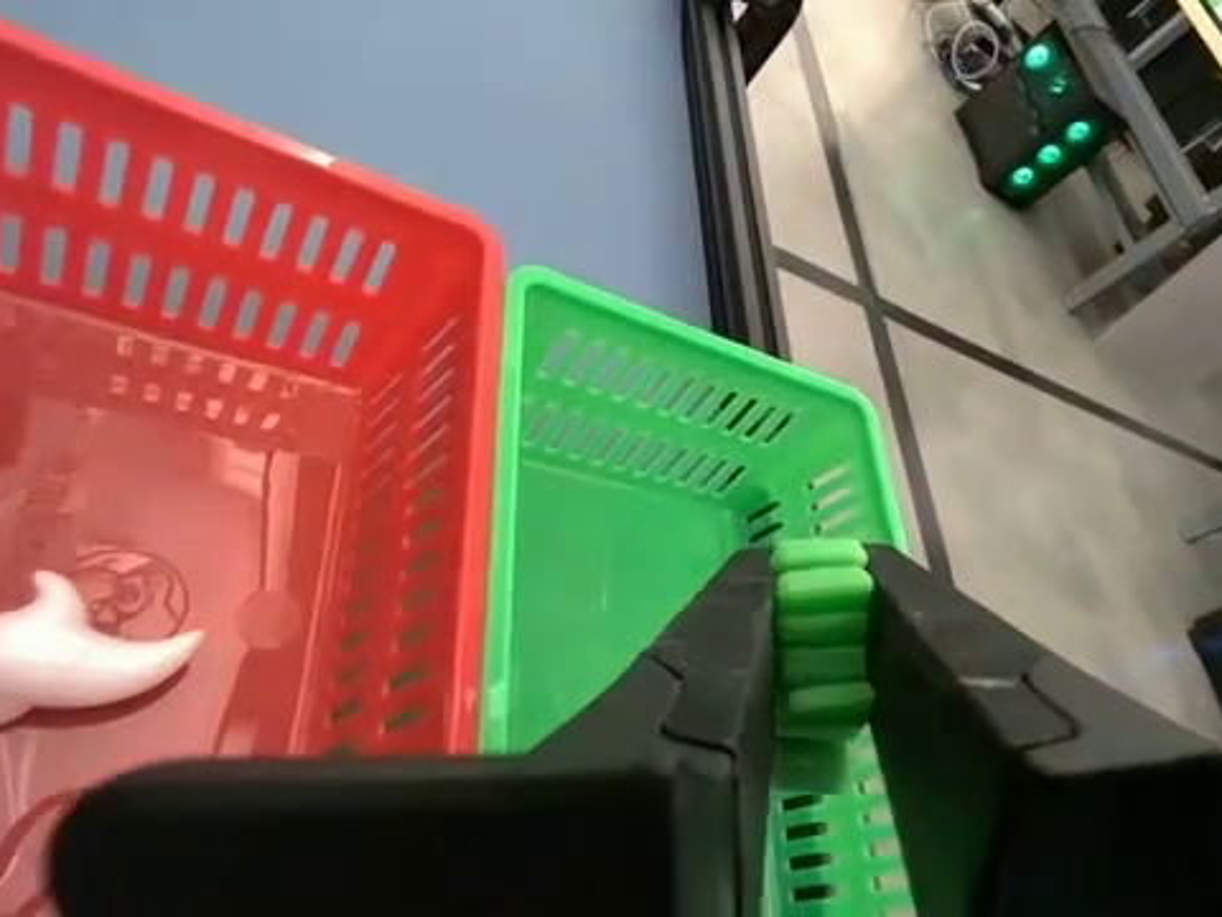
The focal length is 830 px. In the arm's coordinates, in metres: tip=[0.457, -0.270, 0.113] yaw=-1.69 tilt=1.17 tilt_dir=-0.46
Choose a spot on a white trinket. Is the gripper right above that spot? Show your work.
White trinket: at (54, 663)
Where the gripper would land: (803, 599)
Offset right in the picture ≈ -0.077 m
Offset up in the picture ≈ 0.005 m (measured parallel to the ground, though from here the point appears below the landing spot)
Picture right, in the arm's axes = (cos(yaw), sin(yaw)) = (cos(-1.69), sin(-1.69)) = (-0.119, -0.993)
Picture up, in the arm's axes = (-sin(yaw), cos(yaw)) = (0.993, -0.119)
Move = offset right · picture right + offset up · picture up = -0.077 · (-0.119, -0.993) + 0.005 · (0.993, -0.119) = (0.014, 0.076) m
Goal = tip + move = (0.457, -0.270) + (0.014, 0.076) = (0.471, -0.194) m
Length of the move = √(0.014² + 0.076²) = 0.077 m
Lined up (within 0.02 m)? 0.077 ≥ 0.02, so no
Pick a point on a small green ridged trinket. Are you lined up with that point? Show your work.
Small green ridged trinket: at (818, 638)
Where the gripper would land: (803, 599)
Offset right in the picture ≈ -0.005 m
Offset up in the picture ≈ -0.010 m
Picture right, in the arm's axes = (cos(yaw), sin(yaw)) = (cos(-1.69), sin(-1.69)) = (-0.119, -0.993)
Picture up, in the arm's axes = (-sin(yaw), cos(yaw)) = (0.993, -0.119)
Move = offset right · picture right + offset up · picture up = -0.005 · (-0.119, -0.993) + (-0.010) · (0.993, -0.119) = (-0.009, 0.006) m
Goal = tip + move = (0.457, -0.270) + (-0.009, 0.006) = (0.448, -0.264) m
Length of the move = √((-0.009)² + 0.006²) = 0.011 m
Lined up (within 0.02 m)? 0.011 < 0.02, so yes
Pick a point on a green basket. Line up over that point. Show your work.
Green basket: at (653, 485)
Where the gripper would land: (803, 599)
Offset right in the picture ≈ 0.035 m (measured parallel to the ground, though from here the point appears left of the landing spot)
Offset up in the picture ≈ 0.095 m
Picture right, in the arm's axes = (cos(yaw), sin(yaw)) = (cos(-1.69), sin(-1.69)) = (-0.119, -0.993)
Picture up, in the arm's axes = (-sin(yaw), cos(yaw)) = (0.993, -0.119)
Move = offset right · picture right + offset up · picture up = 0.035 · (-0.119, -0.993) + 0.095 · (0.993, -0.119) = (0.090, -0.046) m
Goal = tip + move = (0.457, -0.270) + (0.090, -0.046) = (0.547, -0.316) m
Length of the move = √(0.090² + (-0.046)²) = 0.101 m
Already lined up (within 0.02 m)? 0.101 ≥ 0.02, so no
